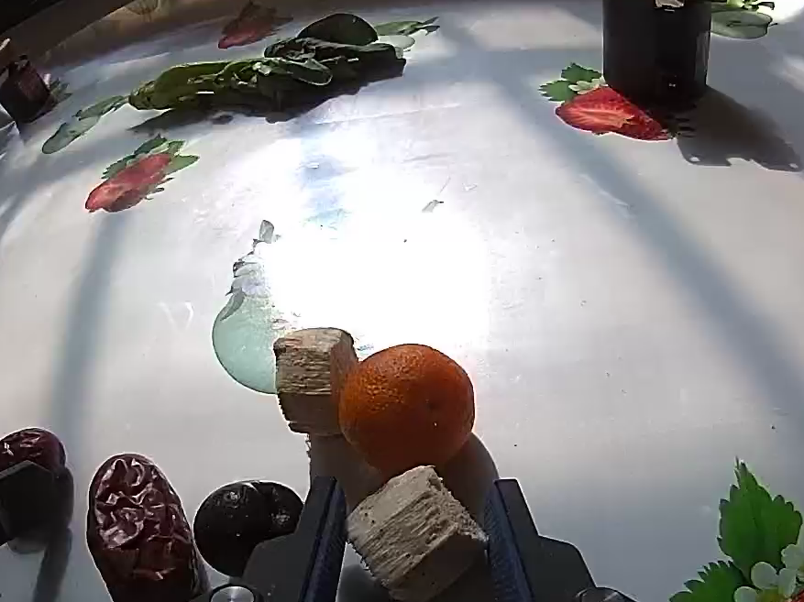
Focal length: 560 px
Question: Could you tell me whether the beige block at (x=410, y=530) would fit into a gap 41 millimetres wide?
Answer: Yes.

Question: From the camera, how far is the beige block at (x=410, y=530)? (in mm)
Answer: 106

